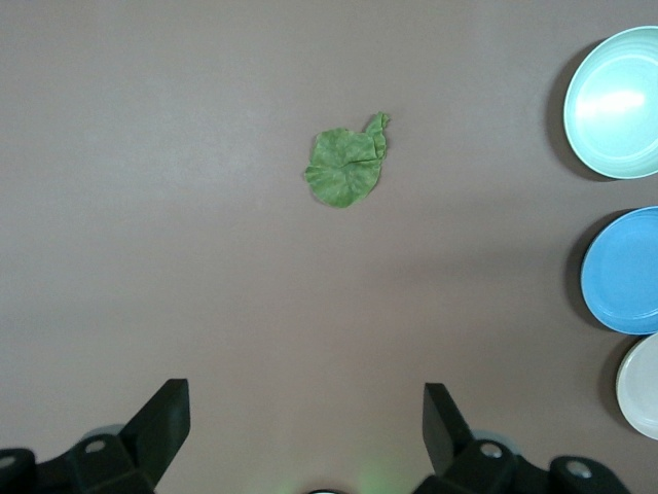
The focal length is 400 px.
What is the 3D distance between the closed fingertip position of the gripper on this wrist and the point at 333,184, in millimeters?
446

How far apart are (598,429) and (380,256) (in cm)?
47.7

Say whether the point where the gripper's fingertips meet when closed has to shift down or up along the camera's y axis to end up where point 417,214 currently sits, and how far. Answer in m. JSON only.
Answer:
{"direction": "up", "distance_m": 0.117}

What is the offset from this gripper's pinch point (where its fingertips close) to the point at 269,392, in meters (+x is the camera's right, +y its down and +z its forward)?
(-0.092, 0.170, 0.490)

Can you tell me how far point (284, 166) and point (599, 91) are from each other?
1.512 feet

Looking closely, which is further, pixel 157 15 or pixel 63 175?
pixel 63 175

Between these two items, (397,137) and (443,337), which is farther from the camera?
(443,337)

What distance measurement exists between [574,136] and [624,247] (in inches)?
7.38

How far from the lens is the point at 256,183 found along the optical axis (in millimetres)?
590

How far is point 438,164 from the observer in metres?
0.583

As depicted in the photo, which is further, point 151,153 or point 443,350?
point 443,350

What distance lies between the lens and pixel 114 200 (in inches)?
23.43

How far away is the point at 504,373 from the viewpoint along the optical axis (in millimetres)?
645

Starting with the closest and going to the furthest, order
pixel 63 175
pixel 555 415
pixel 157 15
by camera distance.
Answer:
pixel 157 15 < pixel 63 175 < pixel 555 415

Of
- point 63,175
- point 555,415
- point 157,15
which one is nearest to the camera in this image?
point 157,15

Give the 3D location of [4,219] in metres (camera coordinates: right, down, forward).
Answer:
(-0.499, -0.048, 0.602)

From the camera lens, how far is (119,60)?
557mm

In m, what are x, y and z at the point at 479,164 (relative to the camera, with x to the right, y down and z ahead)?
(0.216, -0.128, 0.583)

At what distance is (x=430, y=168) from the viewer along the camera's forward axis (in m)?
0.585

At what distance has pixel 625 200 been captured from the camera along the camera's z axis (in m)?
0.591

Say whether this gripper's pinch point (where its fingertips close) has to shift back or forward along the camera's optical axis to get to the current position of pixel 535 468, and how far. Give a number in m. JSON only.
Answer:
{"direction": "back", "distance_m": 0.058}

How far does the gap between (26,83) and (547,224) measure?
788 millimetres

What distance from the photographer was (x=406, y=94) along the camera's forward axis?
56.5 cm

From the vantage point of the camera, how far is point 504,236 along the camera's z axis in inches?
23.73

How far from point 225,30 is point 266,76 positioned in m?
0.083

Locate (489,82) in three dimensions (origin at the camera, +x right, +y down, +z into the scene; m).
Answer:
(0.224, -0.239, 0.561)

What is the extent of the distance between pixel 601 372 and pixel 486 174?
1.247ft
